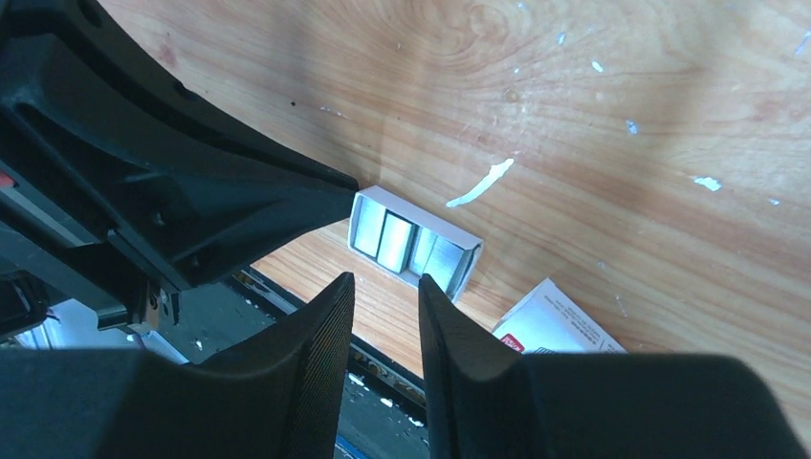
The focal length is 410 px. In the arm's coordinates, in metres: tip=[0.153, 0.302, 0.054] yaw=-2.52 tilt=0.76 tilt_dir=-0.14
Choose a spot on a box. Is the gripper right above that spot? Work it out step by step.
Box: at (401, 236)
Spot straight below the gripper: (425, 254)
Offset right in the image ≈ -0.011 m
Offset up in the image ≈ 0.005 m
Image right, in the arm's axes = (cos(yaw), sin(yaw)) = (cos(-2.52), sin(-2.52)) = (-0.813, -0.582)
Image up, in the arm's axes = (-sin(yaw), cos(yaw)) = (0.582, -0.813)
Move = offset right × image right + offset up × image up = -0.011 × (-0.813, -0.582) + 0.005 × (0.582, -0.813) = (0.012, 0.002) m
New position = tip + move = (0.153, 0.302) + (0.012, 0.002) = (0.165, 0.304) m
Distance to move = √(0.012² + 0.002²) = 0.012 m
Lined up (within 0.02 m)? 0.012 < 0.02, so yes
